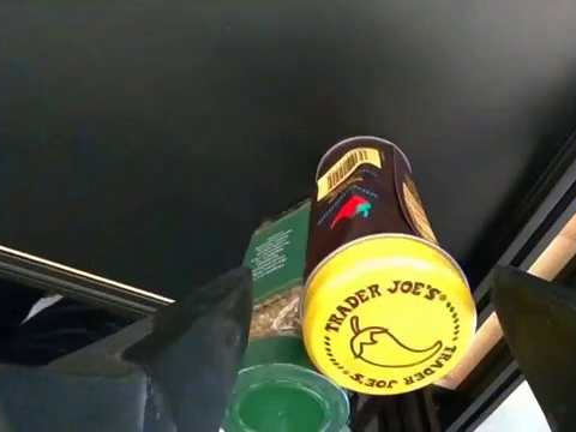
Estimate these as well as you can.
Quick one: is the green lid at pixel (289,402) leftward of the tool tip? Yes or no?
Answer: yes
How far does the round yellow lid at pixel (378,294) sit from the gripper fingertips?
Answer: Measured at the fingertips, my distance to the round yellow lid at pixel (378,294) is 0.4 inches.
